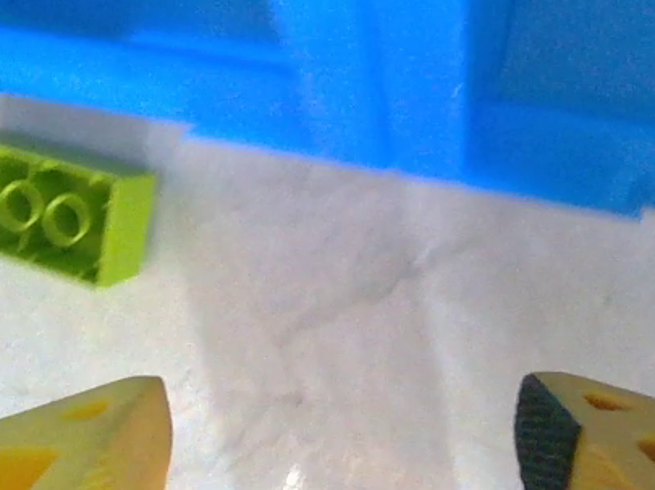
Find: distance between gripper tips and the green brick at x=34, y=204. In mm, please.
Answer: Approx. 120 mm.
